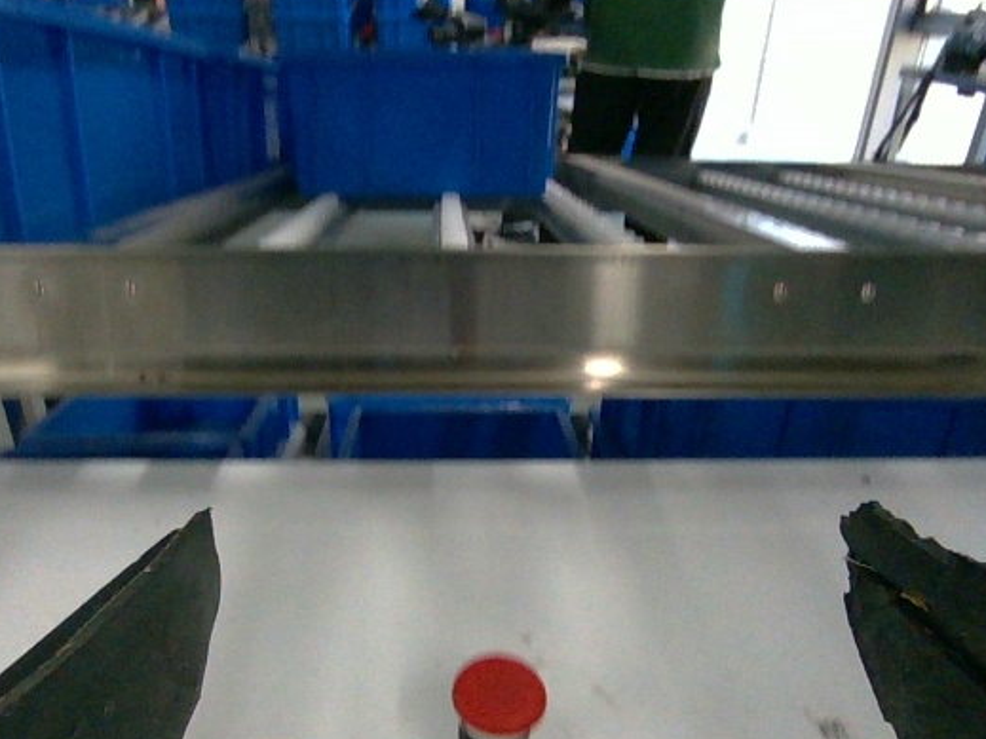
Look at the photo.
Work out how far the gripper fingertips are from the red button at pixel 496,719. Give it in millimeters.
221
